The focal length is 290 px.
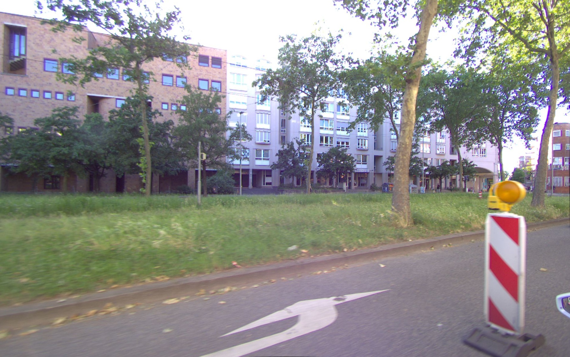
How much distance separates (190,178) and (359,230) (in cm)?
3770

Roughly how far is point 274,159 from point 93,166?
78.2ft

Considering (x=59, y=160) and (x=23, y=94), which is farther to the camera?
(x=23, y=94)

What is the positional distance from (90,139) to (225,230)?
24.4 m

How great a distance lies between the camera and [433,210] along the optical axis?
10.5 m

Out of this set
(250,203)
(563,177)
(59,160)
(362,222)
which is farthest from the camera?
(563,177)

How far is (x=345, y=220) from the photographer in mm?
8464

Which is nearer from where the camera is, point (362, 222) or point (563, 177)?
point (362, 222)

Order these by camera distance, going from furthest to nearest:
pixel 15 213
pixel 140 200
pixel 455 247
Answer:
pixel 140 200, pixel 15 213, pixel 455 247

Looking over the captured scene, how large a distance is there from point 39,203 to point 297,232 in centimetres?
1118

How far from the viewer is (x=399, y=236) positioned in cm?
683

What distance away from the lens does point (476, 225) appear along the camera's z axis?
29.0ft

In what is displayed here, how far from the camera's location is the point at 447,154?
5927 centimetres

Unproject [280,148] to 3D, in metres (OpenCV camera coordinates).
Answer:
(-0.96, -4.24, 40.76)

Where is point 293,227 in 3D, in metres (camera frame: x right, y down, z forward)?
(0.16, 1.10, 7.19)

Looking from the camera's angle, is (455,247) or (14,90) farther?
(14,90)

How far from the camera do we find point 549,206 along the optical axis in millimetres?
14068

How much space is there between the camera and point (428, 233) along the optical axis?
24.8 feet

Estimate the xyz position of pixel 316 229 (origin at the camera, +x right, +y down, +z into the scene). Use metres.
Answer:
(0.73, 1.16, 7.21)

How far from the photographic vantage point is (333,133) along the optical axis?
4978 cm

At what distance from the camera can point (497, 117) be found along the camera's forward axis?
42701mm

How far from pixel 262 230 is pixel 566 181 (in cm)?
10189

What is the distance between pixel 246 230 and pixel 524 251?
611 centimetres
